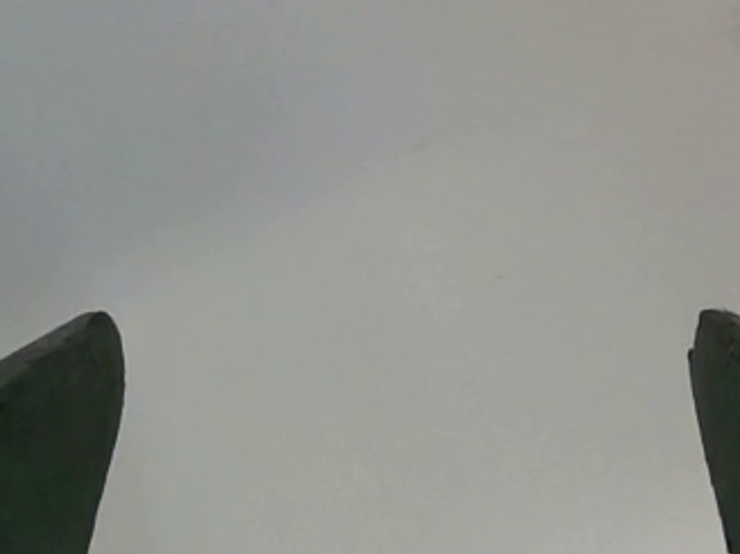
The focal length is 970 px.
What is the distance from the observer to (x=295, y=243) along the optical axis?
261 mm

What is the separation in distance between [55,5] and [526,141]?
0.131m

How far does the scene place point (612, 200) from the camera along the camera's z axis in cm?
26.5

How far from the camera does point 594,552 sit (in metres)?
0.266

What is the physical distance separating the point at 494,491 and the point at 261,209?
0.098 metres

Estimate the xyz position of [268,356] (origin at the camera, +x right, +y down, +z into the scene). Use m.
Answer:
(-0.027, 0.021, 0.261)

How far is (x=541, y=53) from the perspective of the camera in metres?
0.263

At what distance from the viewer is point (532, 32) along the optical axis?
26.3 cm

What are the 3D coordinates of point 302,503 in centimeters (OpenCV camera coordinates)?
(-1.8, 5.9, 26.2)

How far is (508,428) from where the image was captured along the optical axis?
0.264m

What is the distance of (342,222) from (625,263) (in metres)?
0.078

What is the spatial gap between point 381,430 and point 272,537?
40mm

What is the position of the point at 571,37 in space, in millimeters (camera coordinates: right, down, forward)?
(56, -66, 263)

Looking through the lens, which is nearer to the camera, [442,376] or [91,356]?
[91,356]

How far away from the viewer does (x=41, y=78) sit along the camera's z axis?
0.257m

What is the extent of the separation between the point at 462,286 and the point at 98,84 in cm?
11.1

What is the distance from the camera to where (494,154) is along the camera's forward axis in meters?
0.263

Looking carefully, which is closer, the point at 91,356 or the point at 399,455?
the point at 91,356

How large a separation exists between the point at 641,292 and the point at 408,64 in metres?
0.090

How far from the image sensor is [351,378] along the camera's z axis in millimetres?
262

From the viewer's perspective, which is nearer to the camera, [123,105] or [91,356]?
[91,356]
